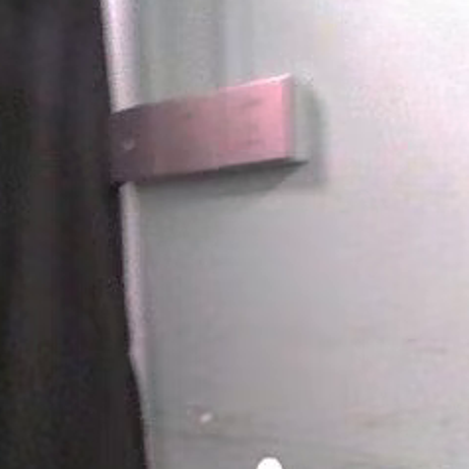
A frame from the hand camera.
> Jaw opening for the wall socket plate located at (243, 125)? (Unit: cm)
8.8 centimetres
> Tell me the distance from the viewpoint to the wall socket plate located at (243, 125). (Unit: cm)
85.4 centimetres
